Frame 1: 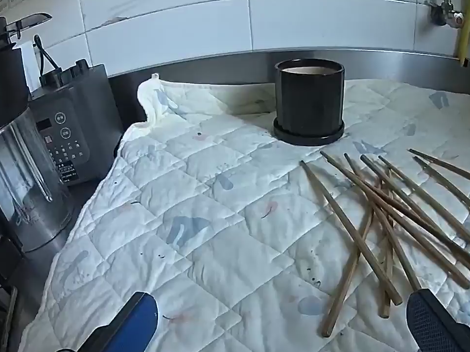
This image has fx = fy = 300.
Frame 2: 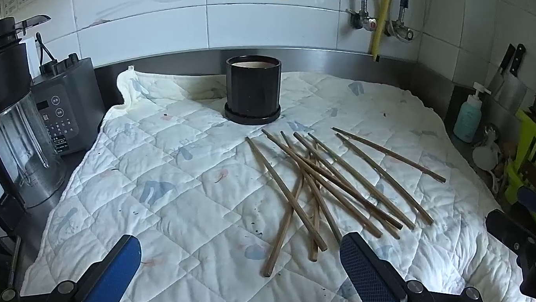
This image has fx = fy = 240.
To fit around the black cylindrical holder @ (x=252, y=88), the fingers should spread 100 millimetres.
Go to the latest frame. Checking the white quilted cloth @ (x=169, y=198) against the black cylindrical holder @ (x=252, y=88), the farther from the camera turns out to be the black cylindrical holder.
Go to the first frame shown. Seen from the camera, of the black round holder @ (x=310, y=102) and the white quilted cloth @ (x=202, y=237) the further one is the black round holder.
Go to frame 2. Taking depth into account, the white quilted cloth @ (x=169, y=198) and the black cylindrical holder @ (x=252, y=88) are 239 millimetres apart.
